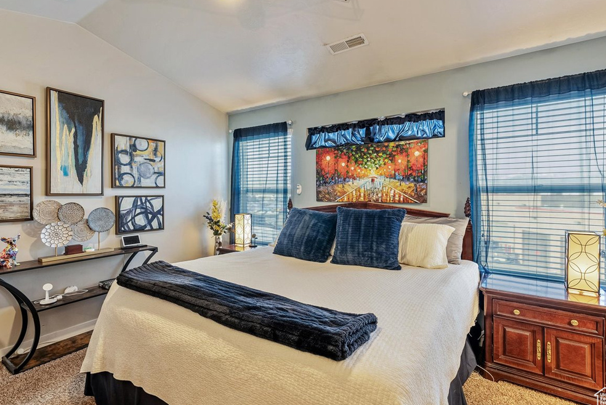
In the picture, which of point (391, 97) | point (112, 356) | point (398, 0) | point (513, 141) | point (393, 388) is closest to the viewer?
point (393, 388)

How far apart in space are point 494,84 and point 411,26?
3.05 feet

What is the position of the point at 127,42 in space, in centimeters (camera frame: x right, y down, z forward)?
(-178, -163, 313)

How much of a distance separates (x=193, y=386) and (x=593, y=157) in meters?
2.99

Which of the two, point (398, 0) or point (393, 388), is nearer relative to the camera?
point (393, 388)

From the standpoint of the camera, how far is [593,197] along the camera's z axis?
2240 mm

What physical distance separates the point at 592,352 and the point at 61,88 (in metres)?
4.65

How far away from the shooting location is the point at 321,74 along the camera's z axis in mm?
3212

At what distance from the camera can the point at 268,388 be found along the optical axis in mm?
1061

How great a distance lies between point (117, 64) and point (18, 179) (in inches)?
59.1

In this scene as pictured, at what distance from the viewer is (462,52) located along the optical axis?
2580mm

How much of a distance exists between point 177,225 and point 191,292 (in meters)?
2.53

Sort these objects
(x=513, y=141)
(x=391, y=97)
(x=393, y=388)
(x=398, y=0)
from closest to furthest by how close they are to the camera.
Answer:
(x=393, y=388) < (x=398, y=0) < (x=513, y=141) < (x=391, y=97)

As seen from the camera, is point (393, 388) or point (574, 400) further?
point (574, 400)

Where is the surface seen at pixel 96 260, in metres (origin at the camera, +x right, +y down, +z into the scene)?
(-2.14, 0.61, 3.20)

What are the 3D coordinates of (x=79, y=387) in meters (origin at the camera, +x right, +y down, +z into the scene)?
(-1.60, 1.32, 2.20)

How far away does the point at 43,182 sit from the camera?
279cm

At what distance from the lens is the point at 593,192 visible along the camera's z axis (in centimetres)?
224

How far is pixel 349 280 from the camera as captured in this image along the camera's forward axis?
2005 mm

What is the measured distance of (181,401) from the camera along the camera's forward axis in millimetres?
1318

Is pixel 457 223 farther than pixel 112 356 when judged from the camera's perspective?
Yes

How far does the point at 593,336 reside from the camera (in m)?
1.86

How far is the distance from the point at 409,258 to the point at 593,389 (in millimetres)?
1309
